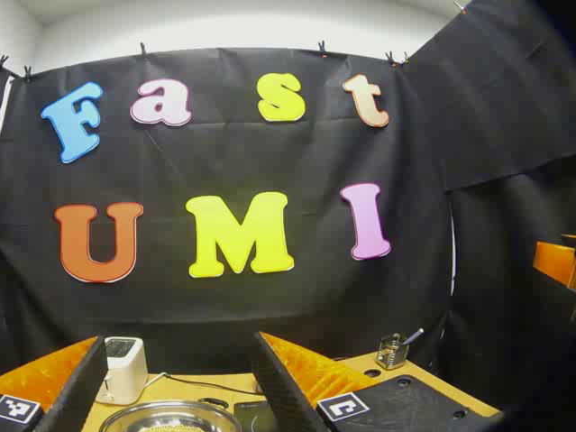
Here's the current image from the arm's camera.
Query: I'd like the distance from the camera to the white toaster at pixel (123, 369). Tell me briefly.
Result: The camera is 477mm from the white toaster at pixel (123, 369).
Query: how far is the white toaster at pixel (123, 369) from the surface at (213, 6) in real life
Tell me briefly.
Result: My estimate is 2084mm.
Query: Please report the distance between the lens and the surface at (213, 6). Tell me briefly.
Result: 1338mm.
Query: Distance of the surface at (184, 247) from the lens? Tell me briefly.
Result: It's about 877mm away.
